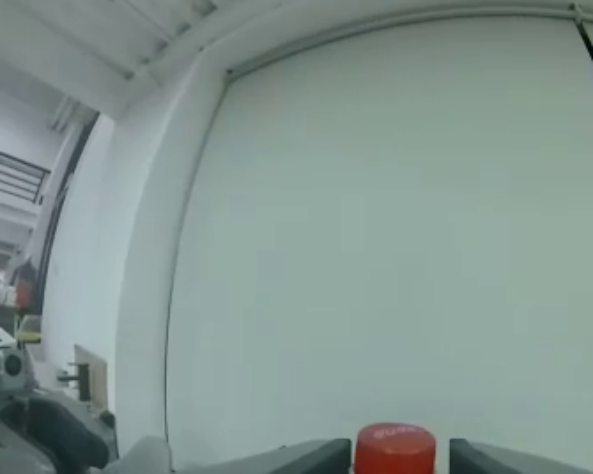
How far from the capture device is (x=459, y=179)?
661 mm

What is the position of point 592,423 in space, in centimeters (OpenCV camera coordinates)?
(64.5, 40.3, 25.3)

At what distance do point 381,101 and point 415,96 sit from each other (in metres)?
0.119

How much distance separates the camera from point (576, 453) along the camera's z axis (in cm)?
24.7

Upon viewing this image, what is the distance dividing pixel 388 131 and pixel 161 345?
4.193 ft

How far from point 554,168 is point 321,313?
2.597 feet

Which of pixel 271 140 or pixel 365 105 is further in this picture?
pixel 271 140

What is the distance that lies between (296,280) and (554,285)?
29.07 inches

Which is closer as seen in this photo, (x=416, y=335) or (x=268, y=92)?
(x=416, y=335)

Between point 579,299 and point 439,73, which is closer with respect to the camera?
point 579,299

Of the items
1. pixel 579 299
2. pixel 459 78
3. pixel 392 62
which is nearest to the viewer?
pixel 579 299

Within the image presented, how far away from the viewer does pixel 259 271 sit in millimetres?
965

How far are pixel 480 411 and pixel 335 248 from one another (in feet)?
1.998

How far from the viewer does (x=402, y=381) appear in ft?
1.871

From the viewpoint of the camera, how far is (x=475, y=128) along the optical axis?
68.6 cm

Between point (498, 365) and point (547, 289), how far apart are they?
0.754 feet

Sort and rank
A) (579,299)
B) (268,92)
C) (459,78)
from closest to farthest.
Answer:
(579,299), (459,78), (268,92)

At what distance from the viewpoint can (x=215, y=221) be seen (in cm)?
120.6

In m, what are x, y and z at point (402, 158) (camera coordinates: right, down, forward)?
(0.305, -0.253, 0.786)

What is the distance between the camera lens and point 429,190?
70.2 cm

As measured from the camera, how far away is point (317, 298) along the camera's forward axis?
0.794m

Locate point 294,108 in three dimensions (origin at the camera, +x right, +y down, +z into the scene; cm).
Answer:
(-2.9, -53.7, 116.5)

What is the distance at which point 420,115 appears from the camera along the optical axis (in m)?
0.808
